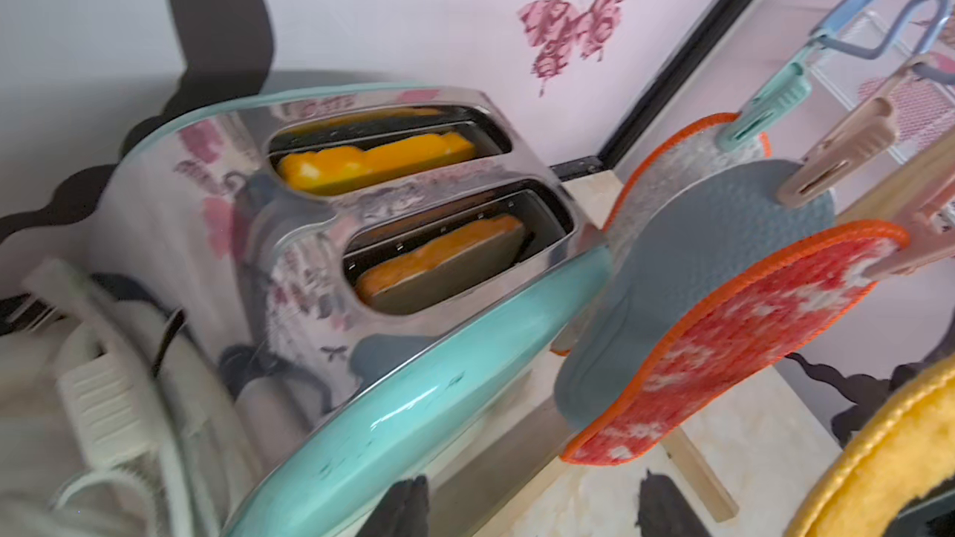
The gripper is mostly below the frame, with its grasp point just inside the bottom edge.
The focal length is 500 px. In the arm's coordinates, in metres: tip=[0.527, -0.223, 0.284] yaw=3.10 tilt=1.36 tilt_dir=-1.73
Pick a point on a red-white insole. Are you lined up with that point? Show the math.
Red-white insole: pixel (733, 353)
Spot straight below the gripper: below the image
Offset right in the image ≈ 0.133 m
Offset up in the image ≈ 0.102 m
Image right, in the arm's axes = (cos(yaw), sin(yaw)) = (cos(3.10), sin(3.10)) = (-0.999, 0.042)
Image up, in the arm's axes = (-sin(yaw), cos(yaw)) = (-0.042, -0.999)
Move = offset right × image right + offset up × image up = 0.133 × (-0.999, 0.042) + 0.102 × (-0.042, -0.999) = (-0.137, -0.096) m
Target = tip + move = (0.527, -0.223) + (-0.137, -0.096) = (0.390, -0.319) m
Distance to move = √((-0.137)² + (-0.096)²) = 0.167 m
Lined up (within 0.02 m)? 0.167 ≥ 0.02, so no
